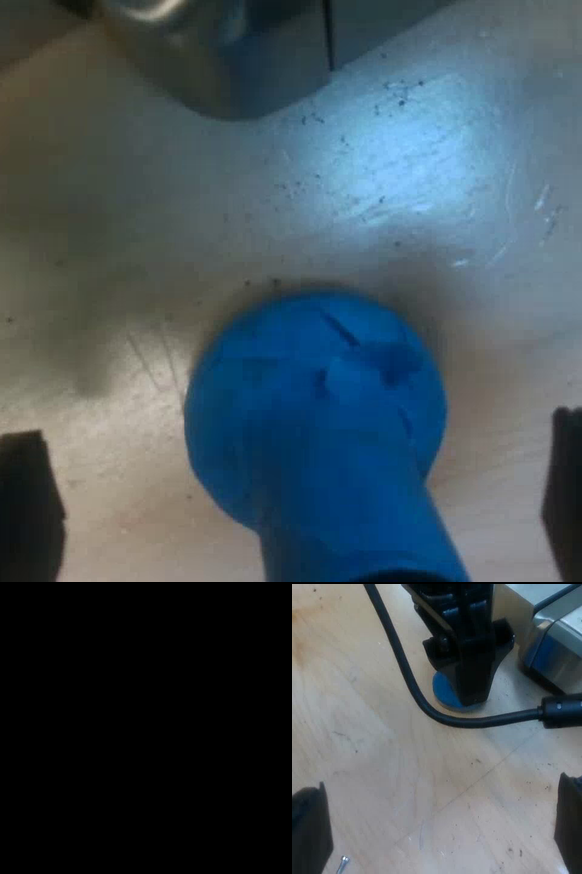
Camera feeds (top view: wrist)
point (53, 356) depth (from camera): 14.1 cm
depth to the espresso machine at pixel (225, 47): 8.3 cm
the blue tamper at pixel (317, 412) depth value: 11.6 cm
dist the tabletop at pixel (56, 243) to the blue tamper at pixel (317, 412): 5.8 cm
camera range gap the tabletop at pixel (56, 243) over point (268, 51): 4.8 cm
